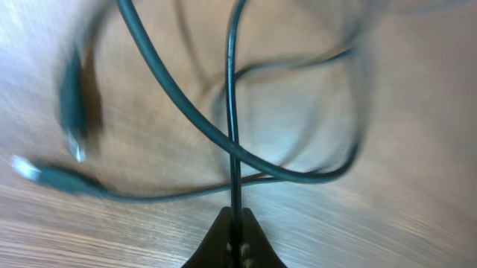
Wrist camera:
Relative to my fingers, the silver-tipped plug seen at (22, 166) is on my left.
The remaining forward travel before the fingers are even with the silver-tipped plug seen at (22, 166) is 2.8 cm.
